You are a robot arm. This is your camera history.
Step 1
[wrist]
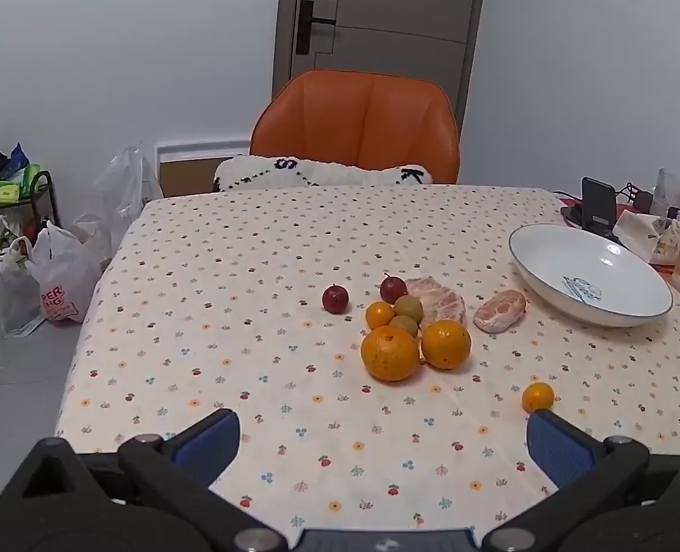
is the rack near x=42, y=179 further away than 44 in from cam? Yes.
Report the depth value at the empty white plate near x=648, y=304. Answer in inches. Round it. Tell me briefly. It's roughly 16 in from the lens.
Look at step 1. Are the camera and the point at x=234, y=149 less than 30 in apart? No.
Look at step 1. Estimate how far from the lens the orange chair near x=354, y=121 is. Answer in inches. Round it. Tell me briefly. It's about 39 in away.
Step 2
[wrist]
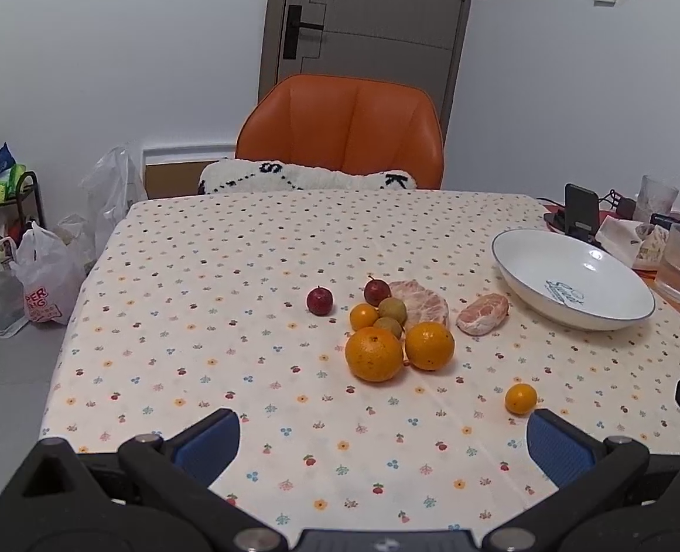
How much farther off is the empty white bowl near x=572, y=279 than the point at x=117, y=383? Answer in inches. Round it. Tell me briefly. Roughly 8 in.
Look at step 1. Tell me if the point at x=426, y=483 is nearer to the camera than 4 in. No.
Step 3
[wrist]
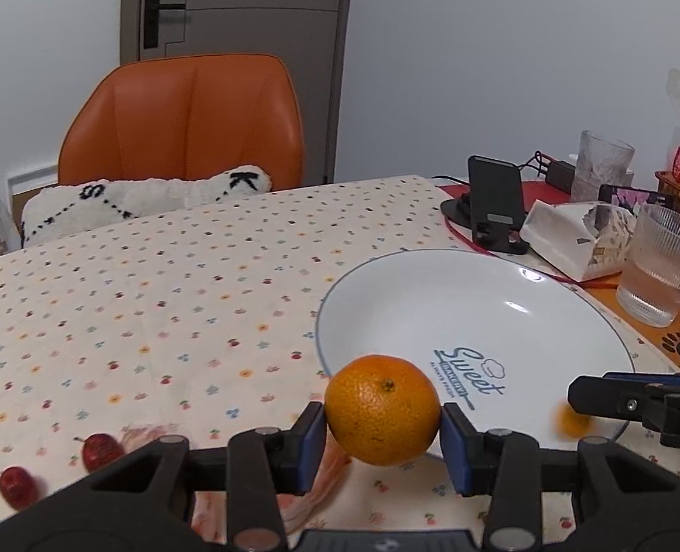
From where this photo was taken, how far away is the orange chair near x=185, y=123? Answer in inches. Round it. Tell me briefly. It's 29 in away.
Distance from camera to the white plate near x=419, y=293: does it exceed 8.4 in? Yes.
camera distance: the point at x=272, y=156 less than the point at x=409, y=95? Yes.
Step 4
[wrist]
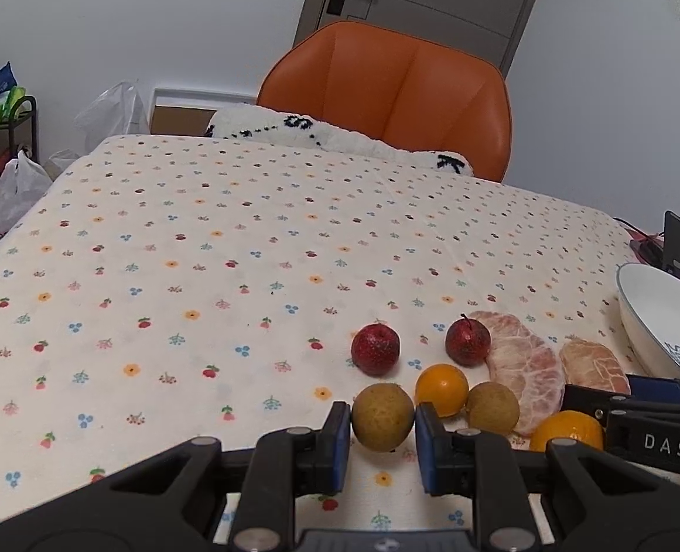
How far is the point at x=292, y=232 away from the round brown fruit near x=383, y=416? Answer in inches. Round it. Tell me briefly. Looks like 7 in.
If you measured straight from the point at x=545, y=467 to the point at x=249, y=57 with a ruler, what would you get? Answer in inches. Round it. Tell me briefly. About 65 in, straight-line.
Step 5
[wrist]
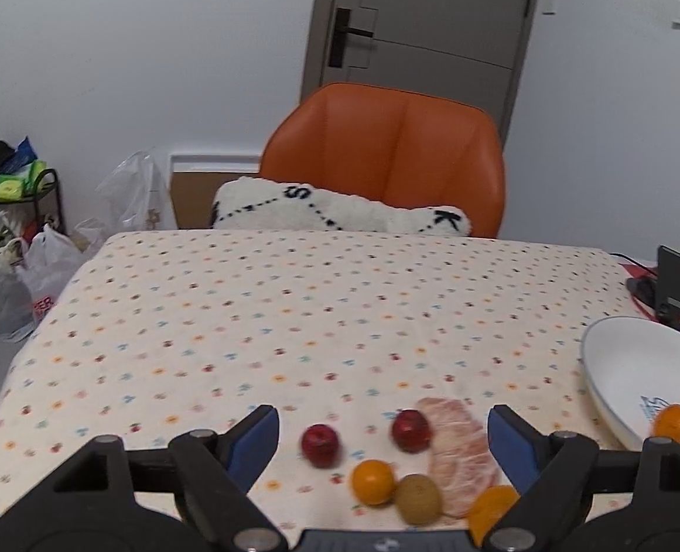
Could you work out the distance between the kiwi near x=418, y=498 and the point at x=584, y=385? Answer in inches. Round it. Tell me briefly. ~8 in
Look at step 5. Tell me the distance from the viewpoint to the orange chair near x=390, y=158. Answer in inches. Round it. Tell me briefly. I'd estimate 33 in.
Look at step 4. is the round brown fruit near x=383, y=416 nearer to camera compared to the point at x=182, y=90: Yes.
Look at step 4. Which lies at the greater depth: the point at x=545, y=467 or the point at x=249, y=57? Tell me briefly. The point at x=249, y=57, I'd say.
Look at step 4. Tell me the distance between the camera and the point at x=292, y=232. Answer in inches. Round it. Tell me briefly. The camera is 12 in from the point at x=292, y=232.
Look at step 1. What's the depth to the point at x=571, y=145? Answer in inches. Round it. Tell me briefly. Close to 50 in.
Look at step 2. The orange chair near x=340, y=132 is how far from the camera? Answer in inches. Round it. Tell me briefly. Somewhere near 39 in.
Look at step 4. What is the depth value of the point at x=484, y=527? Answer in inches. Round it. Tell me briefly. Around 2 in.
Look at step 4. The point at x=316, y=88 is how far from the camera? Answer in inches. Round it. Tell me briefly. About 30 in.
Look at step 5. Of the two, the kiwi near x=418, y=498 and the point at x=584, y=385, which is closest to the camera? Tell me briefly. Closer: the kiwi near x=418, y=498
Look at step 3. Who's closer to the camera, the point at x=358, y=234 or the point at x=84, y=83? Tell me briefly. The nearer one is the point at x=358, y=234.
